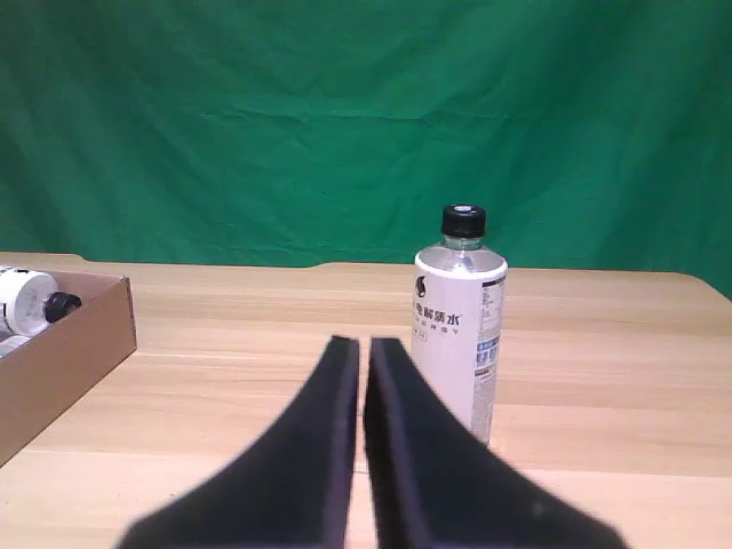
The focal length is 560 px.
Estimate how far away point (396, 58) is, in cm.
76.1
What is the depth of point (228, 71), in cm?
77.0
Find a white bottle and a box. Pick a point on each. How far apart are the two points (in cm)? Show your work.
White bottle: at (461, 275), depth ≈ 37.9 cm
Box: at (49, 372), depth ≈ 45.1 cm
Offset across the image ≈ 32.5 cm
Depth offset = 45.1 − 37.9 = 7.2 cm
Straight-line distance = √(offset across the image² + depth offset²) = √(32.5² + 7.2²) = 33.3 cm
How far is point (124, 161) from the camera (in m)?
0.81
